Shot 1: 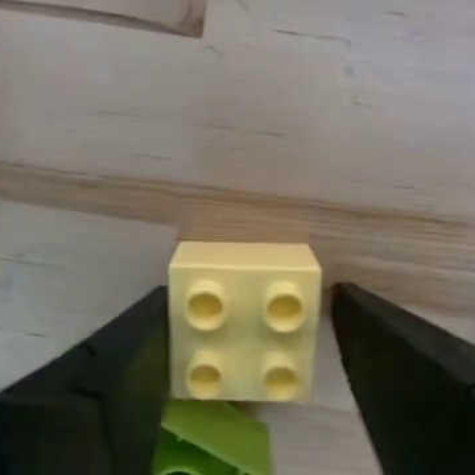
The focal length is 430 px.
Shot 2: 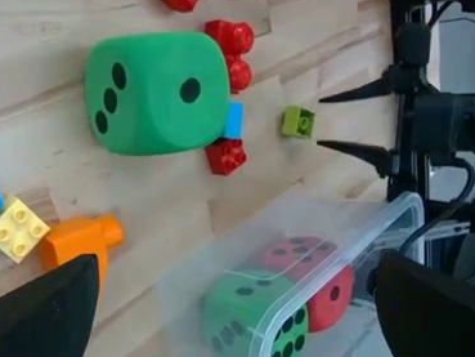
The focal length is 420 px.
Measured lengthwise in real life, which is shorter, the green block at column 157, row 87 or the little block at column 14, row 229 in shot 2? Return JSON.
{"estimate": "little block"}
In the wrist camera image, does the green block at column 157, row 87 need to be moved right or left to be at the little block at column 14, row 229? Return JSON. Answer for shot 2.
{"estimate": "left"}
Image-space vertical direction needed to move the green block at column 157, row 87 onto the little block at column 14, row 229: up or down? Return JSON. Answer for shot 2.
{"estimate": "down"}
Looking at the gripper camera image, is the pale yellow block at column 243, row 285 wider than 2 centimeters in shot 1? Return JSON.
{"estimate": true}
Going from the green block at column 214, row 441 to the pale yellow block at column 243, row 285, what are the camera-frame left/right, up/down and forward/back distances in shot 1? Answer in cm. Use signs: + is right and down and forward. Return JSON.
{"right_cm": 0.6, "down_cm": -3.5, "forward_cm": -0.7}
